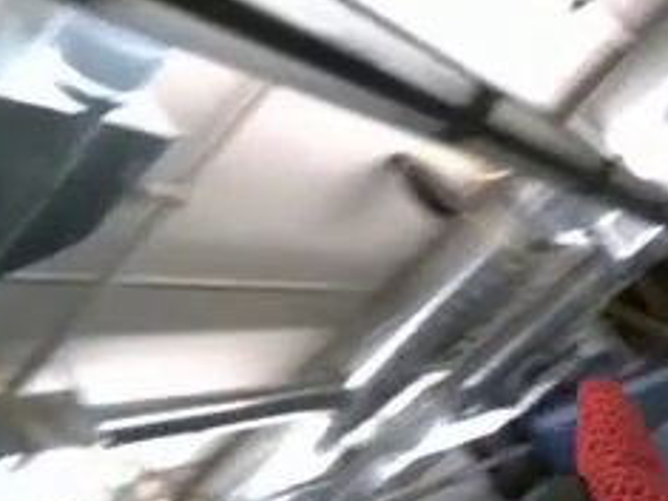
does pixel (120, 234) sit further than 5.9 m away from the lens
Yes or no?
No
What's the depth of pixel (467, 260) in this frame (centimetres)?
435.3 cm
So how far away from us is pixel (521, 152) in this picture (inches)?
100.2 in
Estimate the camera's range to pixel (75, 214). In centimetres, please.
225.0 cm
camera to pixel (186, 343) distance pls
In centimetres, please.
396.4 cm
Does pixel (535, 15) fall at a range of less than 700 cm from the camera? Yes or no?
Yes
